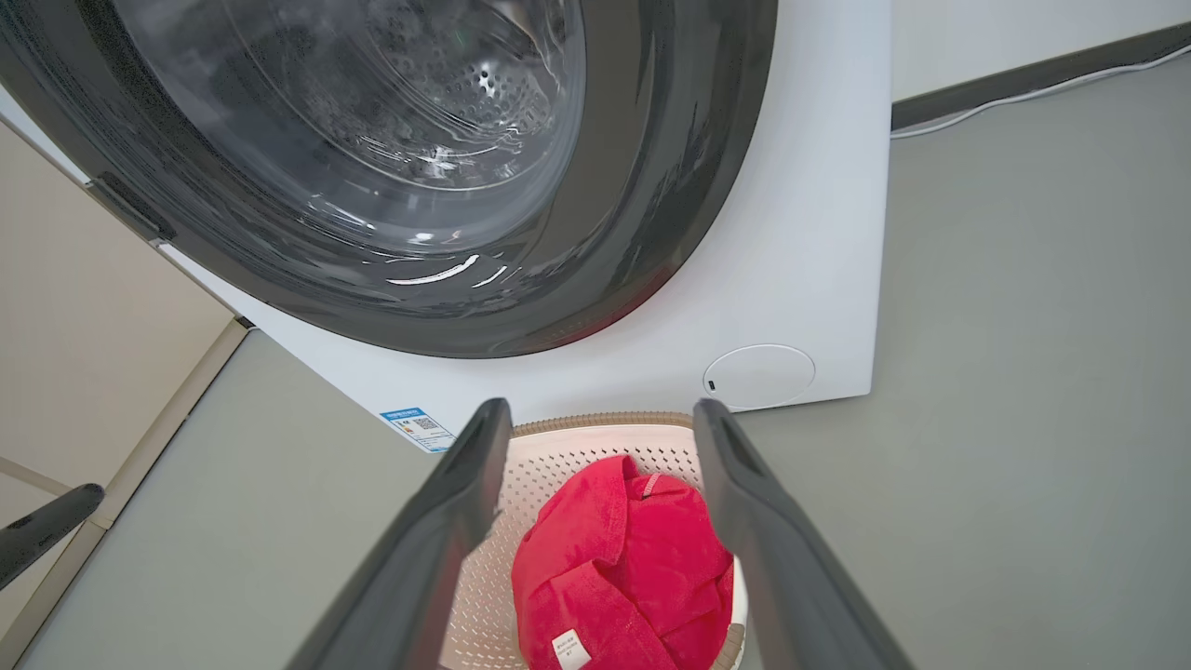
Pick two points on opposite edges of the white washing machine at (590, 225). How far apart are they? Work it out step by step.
Real span ~ 55.6 cm
Edges: (129, 225), (883, 225)
Span in the image = 883 - 129 = 754 px
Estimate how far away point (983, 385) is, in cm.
45.2
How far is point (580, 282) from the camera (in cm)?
33.2
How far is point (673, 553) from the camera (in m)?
0.362
